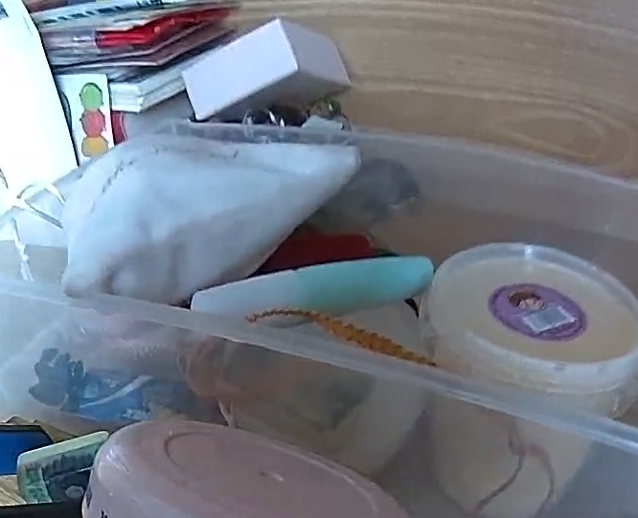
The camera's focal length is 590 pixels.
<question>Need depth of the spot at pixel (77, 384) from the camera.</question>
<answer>18.9 centimetres.</answer>
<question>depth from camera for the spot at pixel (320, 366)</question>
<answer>13.5 centimetres.</answer>
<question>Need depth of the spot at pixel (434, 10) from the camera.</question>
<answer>33.9 centimetres.</answer>
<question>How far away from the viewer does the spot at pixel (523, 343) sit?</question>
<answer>14.9 centimetres.</answer>
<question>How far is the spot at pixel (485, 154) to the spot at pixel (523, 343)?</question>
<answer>12.6 centimetres.</answer>
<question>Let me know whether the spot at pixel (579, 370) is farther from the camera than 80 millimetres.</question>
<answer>Yes.</answer>
